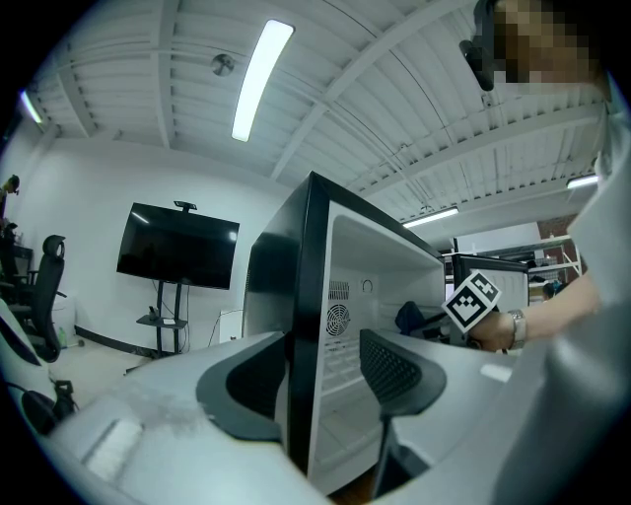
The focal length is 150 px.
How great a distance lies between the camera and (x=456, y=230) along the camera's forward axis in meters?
2.83

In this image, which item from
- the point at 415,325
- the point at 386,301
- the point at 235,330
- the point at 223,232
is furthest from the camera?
the point at 223,232

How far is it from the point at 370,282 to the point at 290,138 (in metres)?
2.04

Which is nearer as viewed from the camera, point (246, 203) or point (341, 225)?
point (341, 225)

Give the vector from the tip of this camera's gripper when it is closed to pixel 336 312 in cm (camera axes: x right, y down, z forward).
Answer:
(3.2, 8.6, 25.1)

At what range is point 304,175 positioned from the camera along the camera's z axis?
7.527ft

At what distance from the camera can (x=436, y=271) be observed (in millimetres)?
328

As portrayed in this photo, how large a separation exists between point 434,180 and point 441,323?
2733mm

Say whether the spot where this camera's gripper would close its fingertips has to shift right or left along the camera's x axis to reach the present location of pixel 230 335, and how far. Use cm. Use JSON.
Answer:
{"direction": "left", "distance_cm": 60.6}

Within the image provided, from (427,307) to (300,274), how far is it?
0.39 meters

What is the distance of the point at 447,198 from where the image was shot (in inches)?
89.05

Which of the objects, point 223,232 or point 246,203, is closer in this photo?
point 223,232

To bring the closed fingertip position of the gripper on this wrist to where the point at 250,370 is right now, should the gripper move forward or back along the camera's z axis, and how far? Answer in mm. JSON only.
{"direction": "back", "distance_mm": 57}

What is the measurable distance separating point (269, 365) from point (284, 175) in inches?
107.62

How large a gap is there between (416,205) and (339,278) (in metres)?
3.21

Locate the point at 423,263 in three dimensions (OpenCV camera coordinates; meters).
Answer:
(0.235, 0.016, 0.301)

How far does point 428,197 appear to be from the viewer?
2.37m

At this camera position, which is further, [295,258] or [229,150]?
[229,150]

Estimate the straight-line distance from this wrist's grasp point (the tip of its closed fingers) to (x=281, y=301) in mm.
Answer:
43

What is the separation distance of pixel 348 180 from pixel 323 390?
2.70m

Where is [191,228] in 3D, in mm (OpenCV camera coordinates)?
(-1315, -292, 1226)

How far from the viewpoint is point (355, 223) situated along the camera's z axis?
0.483 ft

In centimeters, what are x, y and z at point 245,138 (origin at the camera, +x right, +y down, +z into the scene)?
(-78.0, -123.8, 121.5)

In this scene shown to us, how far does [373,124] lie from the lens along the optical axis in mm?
1312

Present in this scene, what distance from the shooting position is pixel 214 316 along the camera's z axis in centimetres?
151.5

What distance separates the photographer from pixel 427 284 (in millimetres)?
342

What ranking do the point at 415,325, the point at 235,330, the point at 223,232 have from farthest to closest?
the point at 223,232, the point at 235,330, the point at 415,325
